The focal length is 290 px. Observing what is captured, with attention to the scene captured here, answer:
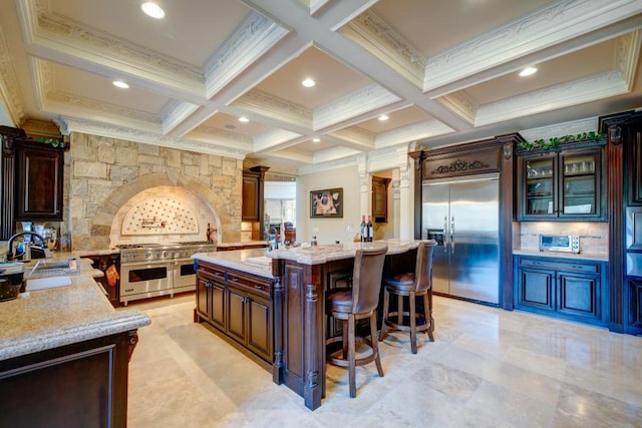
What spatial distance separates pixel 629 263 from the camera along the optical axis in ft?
11.2

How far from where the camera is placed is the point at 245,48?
2613mm

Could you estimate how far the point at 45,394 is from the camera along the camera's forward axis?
113 cm

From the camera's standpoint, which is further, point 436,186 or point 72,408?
point 436,186

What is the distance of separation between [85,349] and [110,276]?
3.58 metres

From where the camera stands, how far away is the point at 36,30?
91.4 inches

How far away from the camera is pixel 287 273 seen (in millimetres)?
2350

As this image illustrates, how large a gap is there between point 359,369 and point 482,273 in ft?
9.83

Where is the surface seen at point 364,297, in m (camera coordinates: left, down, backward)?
(-0.35, 0.66, -2.29)

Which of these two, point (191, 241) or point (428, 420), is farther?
point (191, 241)

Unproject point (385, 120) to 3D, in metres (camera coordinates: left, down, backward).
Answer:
(-1.08, -1.55, -4.77)

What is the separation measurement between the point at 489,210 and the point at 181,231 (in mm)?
5508

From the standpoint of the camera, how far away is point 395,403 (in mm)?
2121

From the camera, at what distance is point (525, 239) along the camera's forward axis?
4.64 metres

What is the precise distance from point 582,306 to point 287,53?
15.4 feet

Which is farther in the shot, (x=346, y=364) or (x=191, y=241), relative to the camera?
(x=191, y=241)

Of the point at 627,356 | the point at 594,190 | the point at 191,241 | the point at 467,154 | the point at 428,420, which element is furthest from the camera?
the point at 191,241

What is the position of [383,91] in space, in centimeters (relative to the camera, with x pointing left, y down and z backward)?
(-76, -149, -350)

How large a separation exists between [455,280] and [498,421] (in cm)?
313

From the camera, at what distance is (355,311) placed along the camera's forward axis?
7.41 feet

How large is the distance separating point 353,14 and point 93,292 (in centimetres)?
247

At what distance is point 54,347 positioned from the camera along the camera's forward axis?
110 centimetres

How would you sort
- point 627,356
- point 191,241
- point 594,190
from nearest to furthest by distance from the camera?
1. point 627,356
2. point 594,190
3. point 191,241
